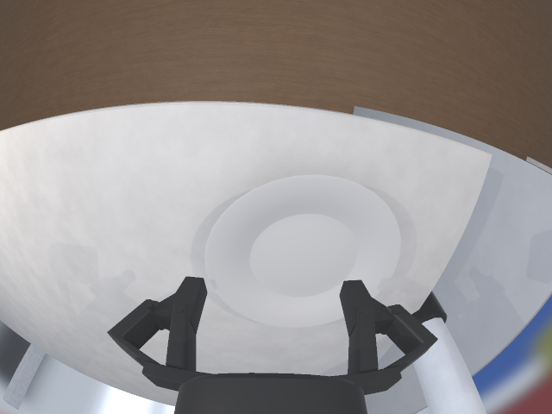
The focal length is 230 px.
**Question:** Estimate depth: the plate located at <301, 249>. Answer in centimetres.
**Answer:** 21.9cm

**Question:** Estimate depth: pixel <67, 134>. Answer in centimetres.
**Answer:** 16.2cm

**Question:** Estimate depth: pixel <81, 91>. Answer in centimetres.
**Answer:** 88.9cm

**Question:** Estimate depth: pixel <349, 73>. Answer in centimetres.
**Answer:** 92.7cm

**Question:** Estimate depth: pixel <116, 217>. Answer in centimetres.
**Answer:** 20.6cm

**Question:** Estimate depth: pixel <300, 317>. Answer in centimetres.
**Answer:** 25.4cm

